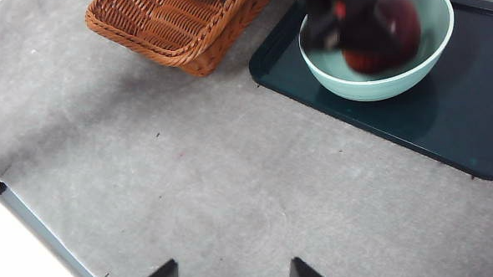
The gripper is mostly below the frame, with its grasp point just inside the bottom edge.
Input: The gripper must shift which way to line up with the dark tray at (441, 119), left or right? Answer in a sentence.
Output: To bring the tool in line with the dark tray at (441, 119), nudge it right.
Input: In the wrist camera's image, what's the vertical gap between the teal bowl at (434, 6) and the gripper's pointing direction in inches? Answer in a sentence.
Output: In tool coordinates, the vertical delta from the gripper's pointing axis to the teal bowl at (434, 6) is 3.7 inches up.
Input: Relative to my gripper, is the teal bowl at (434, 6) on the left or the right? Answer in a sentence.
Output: In this image, the teal bowl at (434, 6) sits on the gripper's right.
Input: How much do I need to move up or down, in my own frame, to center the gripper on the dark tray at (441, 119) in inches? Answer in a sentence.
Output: The vertical component of the dark tray at (441, 119)'s offset from the gripper axis, in the wrist image, is 0.2 inches up.
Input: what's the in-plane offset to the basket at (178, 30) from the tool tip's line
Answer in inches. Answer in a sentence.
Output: Lining up the fingers on the basket at (178, 30) means moving them 2.6 inches to the left and 3.0 inches up.
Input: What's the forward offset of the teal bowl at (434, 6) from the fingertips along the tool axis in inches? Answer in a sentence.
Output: Along where the gripper points, the separation between its tips and the teal bowl at (434, 6) is 9.2 inches.
